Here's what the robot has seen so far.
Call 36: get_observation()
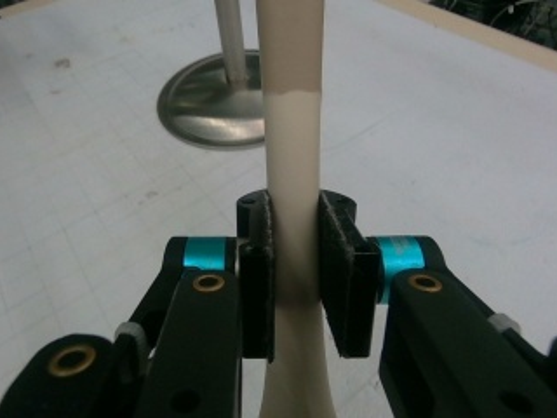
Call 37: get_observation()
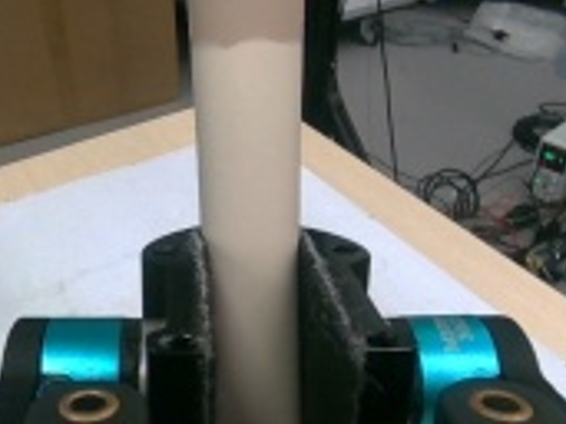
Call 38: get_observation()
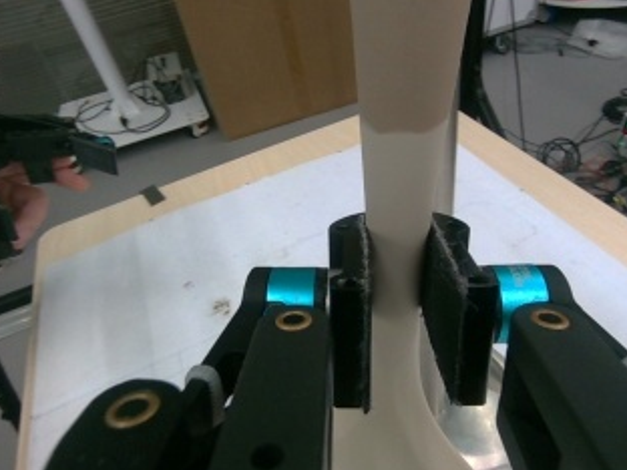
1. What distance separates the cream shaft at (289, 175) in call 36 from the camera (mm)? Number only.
95
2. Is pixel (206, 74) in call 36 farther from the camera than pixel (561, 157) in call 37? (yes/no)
No.
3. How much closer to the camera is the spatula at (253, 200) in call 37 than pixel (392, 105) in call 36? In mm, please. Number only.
230
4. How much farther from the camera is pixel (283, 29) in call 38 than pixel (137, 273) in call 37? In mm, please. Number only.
1202
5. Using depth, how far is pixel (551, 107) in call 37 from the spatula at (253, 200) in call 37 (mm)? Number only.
2374
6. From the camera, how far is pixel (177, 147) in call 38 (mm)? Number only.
2025
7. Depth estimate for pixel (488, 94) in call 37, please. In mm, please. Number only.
2389
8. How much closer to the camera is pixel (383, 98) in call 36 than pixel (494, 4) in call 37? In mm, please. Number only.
2584
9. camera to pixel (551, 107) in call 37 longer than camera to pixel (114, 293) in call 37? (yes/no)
Yes.
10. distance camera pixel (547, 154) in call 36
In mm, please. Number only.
281
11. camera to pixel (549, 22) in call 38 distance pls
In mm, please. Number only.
2462
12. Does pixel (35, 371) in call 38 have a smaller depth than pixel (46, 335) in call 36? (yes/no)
No.
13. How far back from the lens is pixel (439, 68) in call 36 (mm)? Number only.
355
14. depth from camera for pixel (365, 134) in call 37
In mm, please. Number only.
2171
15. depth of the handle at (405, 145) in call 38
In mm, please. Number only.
84
